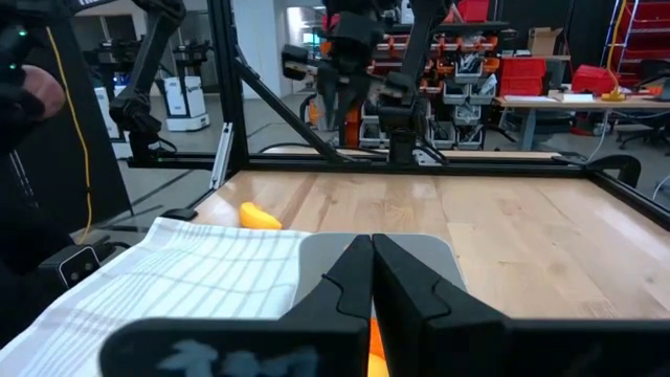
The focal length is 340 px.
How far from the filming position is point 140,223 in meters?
2.213

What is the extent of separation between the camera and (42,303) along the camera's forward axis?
345 mm

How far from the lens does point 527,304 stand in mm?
334

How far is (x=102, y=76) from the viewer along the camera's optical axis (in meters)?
2.987

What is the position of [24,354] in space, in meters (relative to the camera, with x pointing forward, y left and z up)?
(0.277, 0.257, -0.136)

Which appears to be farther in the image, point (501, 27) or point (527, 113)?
point (527, 113)

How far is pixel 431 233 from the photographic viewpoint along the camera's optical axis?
468 millimetres

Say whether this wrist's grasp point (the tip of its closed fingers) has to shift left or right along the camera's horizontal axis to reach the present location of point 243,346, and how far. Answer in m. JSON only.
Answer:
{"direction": "left", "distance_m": 0.020}

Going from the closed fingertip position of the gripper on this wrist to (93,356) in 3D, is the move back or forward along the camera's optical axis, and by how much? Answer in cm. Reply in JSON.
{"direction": "forward", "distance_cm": 16.8}

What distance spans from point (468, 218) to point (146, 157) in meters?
0.674

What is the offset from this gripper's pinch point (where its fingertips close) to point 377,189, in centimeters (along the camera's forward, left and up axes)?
(50.6, -6.4, 1.9)

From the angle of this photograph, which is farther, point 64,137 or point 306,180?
point 64,137

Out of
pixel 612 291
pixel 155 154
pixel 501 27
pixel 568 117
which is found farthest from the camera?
pixel 568 117

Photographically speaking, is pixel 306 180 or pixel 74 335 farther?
pixel 306 180

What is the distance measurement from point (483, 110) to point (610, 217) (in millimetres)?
1708

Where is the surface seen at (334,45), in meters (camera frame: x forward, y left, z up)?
(0.449, 0.003, 0.191)

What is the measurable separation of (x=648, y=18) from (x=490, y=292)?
4.210m

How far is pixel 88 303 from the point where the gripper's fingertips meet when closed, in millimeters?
326

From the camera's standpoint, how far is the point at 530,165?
0.653 metres

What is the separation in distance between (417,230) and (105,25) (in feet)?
15.674

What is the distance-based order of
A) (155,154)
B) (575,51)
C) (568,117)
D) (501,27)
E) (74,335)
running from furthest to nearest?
(575,51), (568,117), (501,27), (155,154), (74,335)

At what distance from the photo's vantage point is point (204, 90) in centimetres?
377.7

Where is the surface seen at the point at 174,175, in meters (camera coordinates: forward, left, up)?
(3.022, 1.454, 0.123)

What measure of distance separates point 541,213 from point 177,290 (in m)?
0.505

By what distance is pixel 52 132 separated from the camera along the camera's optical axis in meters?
1.893

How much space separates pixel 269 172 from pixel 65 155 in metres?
1.922

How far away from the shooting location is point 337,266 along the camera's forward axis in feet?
0.259
